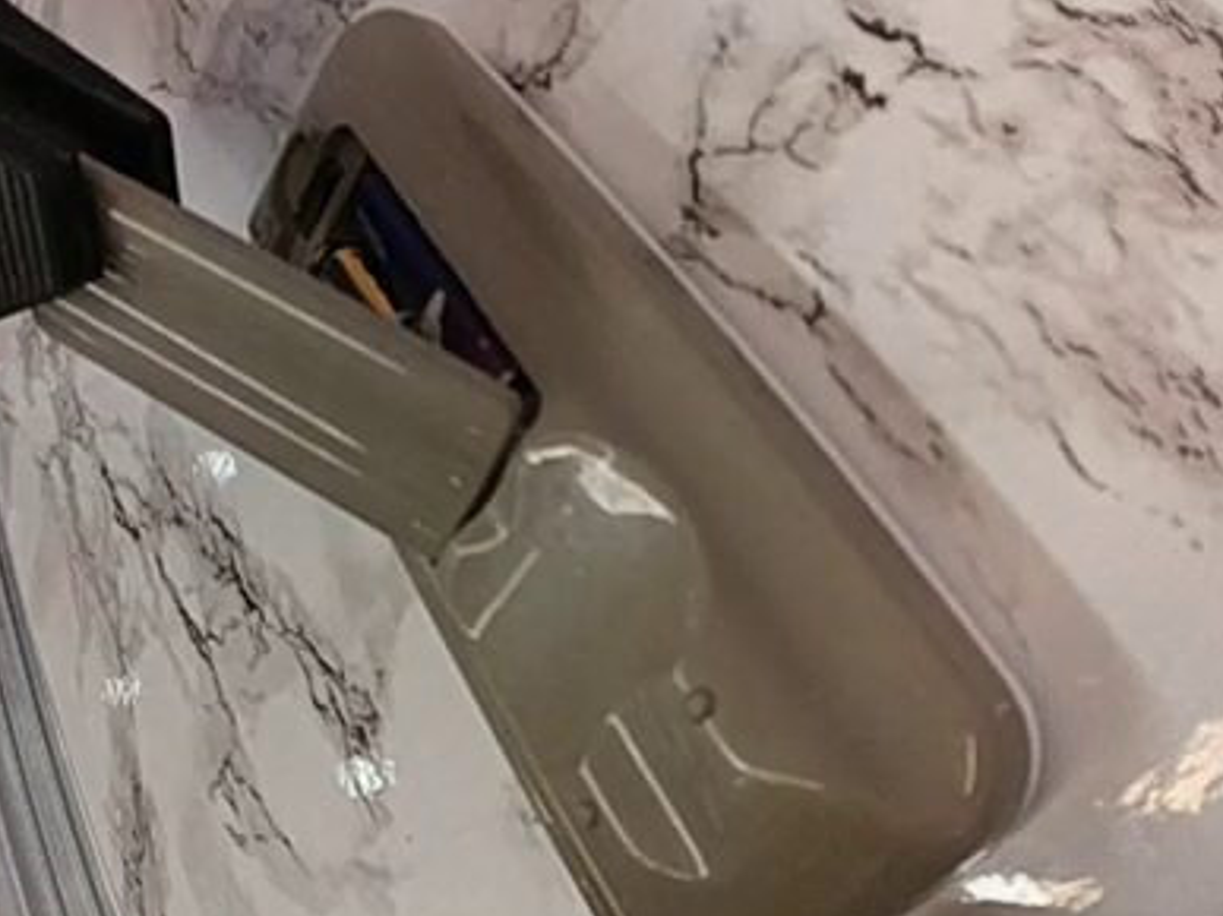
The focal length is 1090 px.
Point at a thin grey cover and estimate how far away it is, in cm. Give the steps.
Location: (304, 361)
Edges: (105, 268), (489, 483)
Apparent size = sqrt((489 - 105)^2 + (483 - 268)^2) = 440 px
Physical size: about 4.6 cm
Depth = focal length * physical size / apparent size = 1090 * 4.6 / 440 = 11.4 cm
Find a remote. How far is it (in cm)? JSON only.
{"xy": [428, 282], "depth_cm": 12.2}
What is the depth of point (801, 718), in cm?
8.5
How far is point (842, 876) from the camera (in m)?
0.081
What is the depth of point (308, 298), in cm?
10.6
